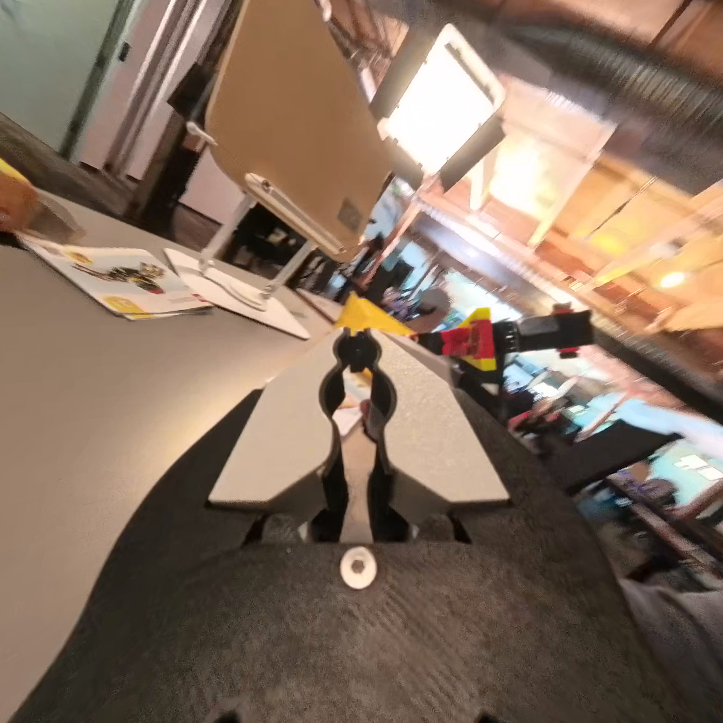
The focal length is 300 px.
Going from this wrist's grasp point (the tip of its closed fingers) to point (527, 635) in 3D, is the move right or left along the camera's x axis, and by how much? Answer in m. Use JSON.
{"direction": "right", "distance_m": 0.023}

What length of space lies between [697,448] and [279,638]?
6935 mm

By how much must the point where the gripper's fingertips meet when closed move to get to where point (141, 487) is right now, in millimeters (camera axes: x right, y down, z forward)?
(-111, 79, 1)

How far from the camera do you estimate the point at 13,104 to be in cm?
280.6

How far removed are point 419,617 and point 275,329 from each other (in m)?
0.478

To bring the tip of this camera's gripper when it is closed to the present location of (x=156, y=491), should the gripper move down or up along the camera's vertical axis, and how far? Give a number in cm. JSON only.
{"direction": "down", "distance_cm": 4.3}

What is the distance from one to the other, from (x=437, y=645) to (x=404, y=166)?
44.25 inches

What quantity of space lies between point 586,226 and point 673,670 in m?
5.914

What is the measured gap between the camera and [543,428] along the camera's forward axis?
4.803 m

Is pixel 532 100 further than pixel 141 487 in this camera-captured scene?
Yes

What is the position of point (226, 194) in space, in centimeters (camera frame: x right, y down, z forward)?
(-196.6, -242.0, 440.6)

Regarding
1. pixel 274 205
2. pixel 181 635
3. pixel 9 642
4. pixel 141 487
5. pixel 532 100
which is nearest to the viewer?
pixel 181 635

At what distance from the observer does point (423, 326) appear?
2.047 metres

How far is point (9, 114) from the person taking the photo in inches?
111.26

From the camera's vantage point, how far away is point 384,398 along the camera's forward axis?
4.10 inches

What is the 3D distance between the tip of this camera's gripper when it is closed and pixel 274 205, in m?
0.351

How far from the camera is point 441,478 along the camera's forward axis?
69 mm

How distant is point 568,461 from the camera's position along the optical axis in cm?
123.3

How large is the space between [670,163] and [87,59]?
4.780m

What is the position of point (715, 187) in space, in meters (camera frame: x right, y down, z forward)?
(3.163, -1.557, 2.712)

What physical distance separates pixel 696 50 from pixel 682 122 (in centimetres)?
105.5

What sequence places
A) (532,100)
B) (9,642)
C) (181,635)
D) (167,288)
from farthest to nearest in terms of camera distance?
(532,100) > (167,288) > (9,642) > (181,635)

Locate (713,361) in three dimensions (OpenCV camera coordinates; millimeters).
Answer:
(5255, -3, 4530)

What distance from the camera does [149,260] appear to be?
357 millimetres

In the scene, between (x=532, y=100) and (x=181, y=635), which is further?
(x=532, y=100)

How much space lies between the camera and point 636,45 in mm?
1732
